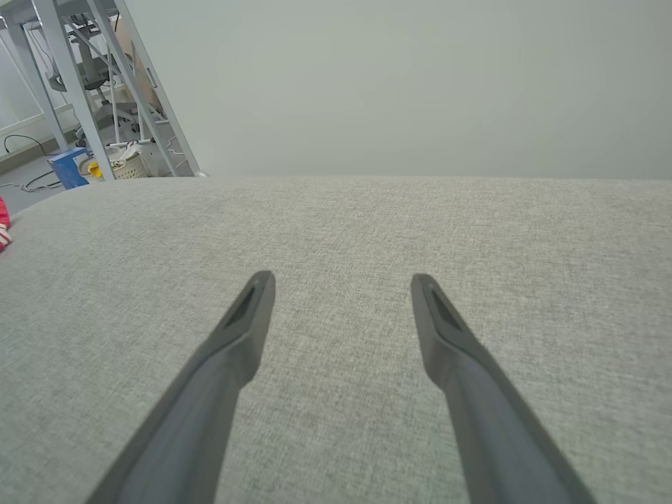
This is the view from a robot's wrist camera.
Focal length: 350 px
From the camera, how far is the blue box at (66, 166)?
About 134.7 cm.

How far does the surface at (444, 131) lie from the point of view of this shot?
Estimated at 43.3 cm.

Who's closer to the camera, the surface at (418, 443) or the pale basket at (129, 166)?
The surface at (418, 443) is in front.

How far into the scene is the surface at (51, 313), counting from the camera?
Roughly 19.9 cm.

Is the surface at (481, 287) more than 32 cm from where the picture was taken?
No

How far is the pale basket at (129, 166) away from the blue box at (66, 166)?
They're about 35.6 cm apart.

